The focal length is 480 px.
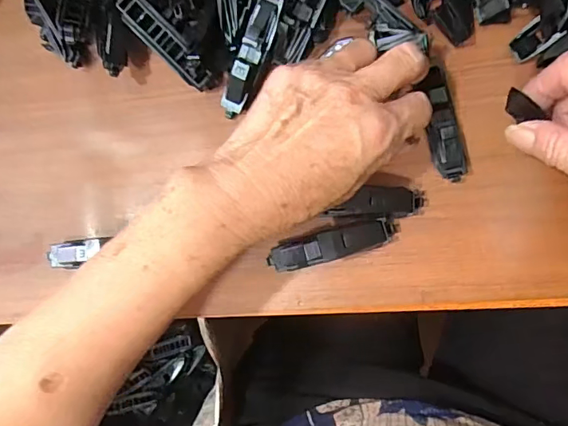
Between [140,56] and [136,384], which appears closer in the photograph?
[140,56]

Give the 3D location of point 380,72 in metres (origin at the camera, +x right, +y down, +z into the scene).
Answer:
(0.050, -0.073, 0.249)

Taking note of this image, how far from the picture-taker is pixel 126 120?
0.34 meters

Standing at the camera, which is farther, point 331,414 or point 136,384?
point 136,384

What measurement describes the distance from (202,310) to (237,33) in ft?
0.60

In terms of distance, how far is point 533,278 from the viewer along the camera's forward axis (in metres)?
0.29

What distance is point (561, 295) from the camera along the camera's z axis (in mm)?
291

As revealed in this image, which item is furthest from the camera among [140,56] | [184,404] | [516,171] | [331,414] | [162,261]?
[184,404]

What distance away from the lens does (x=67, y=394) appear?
22.1cm

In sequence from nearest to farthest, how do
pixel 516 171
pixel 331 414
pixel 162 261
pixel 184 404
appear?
1. pixel 162 261
2. pixel 516 171
3. pixel 331 414
4. pixel 184 404

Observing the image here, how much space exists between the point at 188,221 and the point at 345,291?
126 mm

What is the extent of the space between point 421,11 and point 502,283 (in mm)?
177

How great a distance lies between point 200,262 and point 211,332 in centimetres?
19.4

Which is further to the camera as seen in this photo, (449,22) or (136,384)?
(136,384)

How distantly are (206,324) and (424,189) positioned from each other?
8.46 inches

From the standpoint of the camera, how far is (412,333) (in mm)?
503

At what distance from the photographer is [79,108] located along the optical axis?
1.141ft

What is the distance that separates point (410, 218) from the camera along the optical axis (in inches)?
12.09

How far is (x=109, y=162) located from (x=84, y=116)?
0.04 meters

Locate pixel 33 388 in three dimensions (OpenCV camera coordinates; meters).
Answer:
(-0.112, 0.078, 0.214)

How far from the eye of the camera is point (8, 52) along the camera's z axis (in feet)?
1.17

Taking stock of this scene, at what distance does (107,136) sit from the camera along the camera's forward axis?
1.136 ft

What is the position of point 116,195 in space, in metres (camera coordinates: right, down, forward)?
(-0.120, -0.013, 0.344)
